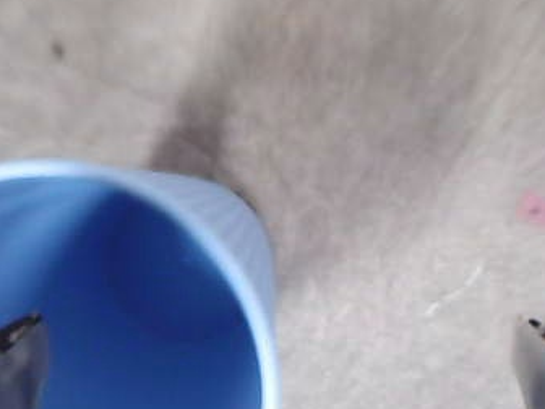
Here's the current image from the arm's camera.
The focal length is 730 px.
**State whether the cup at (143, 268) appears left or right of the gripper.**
To center on the cup at (143, 268), the arm must translate left.

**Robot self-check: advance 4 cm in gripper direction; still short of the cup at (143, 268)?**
Yes

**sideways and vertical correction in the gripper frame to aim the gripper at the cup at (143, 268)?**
To center the cup at (143, 268) on the tool axis, the gripper moves 4.8 cm to the left and 3.4 cm down.

